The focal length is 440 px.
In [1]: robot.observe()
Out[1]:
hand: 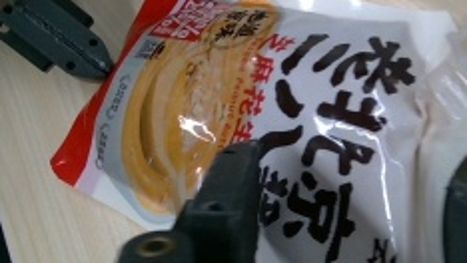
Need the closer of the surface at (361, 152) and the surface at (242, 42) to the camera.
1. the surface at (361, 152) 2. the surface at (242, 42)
1. the surface at (361, 152)

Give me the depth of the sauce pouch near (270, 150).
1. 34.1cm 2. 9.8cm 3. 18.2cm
2. 9.8cm

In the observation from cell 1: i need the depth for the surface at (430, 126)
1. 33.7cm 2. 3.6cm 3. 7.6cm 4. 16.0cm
3. 7.6cm

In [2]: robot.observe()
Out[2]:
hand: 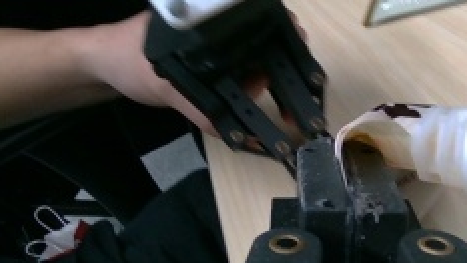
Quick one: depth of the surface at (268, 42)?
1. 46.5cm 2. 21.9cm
2. 21.9cm

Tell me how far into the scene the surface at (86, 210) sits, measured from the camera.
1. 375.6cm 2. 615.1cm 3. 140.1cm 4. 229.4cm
3. 140.1cm

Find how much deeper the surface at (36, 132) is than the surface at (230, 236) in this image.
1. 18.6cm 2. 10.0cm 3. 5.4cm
1. 18.6cm

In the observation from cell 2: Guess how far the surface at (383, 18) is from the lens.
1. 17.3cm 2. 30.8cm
2. 30.8cm

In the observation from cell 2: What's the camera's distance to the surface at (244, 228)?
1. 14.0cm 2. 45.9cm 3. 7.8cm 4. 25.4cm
4. 25.4cm

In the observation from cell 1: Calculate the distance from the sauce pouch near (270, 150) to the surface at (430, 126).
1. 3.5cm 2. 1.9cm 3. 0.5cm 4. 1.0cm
1. 3.5cm

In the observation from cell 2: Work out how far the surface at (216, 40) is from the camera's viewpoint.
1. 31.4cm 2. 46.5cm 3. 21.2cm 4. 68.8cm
3. 21.2cm

